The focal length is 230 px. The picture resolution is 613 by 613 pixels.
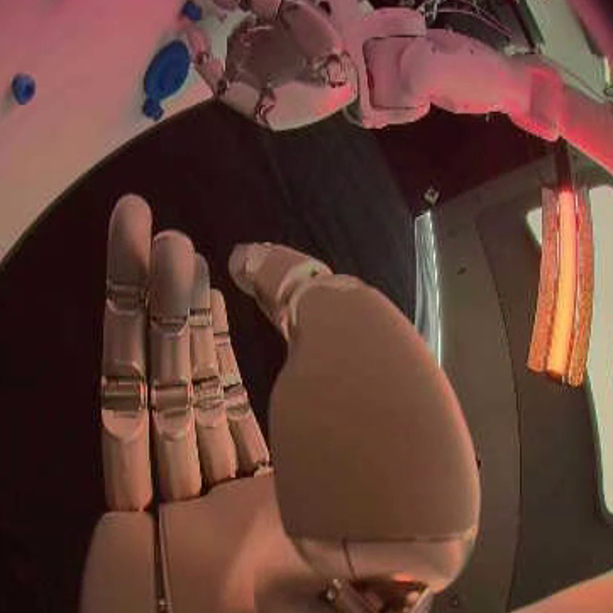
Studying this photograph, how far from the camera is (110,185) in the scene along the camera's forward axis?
0.641 feet

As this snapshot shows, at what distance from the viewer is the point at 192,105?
11.39 inches

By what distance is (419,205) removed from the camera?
9.021ft

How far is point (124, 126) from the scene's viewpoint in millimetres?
177

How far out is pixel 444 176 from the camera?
237.4 cm

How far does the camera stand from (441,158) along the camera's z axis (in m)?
2.266

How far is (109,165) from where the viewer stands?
191mm

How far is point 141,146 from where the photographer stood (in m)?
0.234
